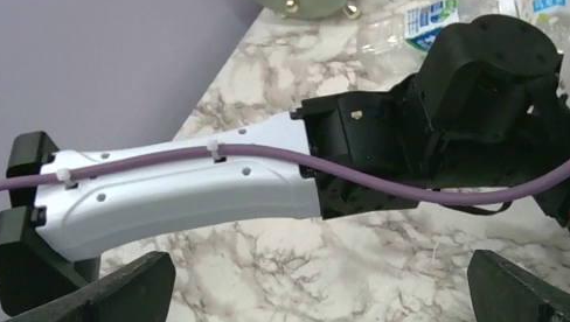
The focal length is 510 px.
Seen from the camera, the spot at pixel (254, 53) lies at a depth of 893 millimeters.
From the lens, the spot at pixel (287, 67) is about 820 millimeters away.
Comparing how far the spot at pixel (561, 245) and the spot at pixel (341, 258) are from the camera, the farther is the spot at pixel (341, 258).
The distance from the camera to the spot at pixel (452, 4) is 595 millimeters.
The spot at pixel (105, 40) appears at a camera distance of 836 millimeters.
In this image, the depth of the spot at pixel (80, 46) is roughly 815 millimeters.
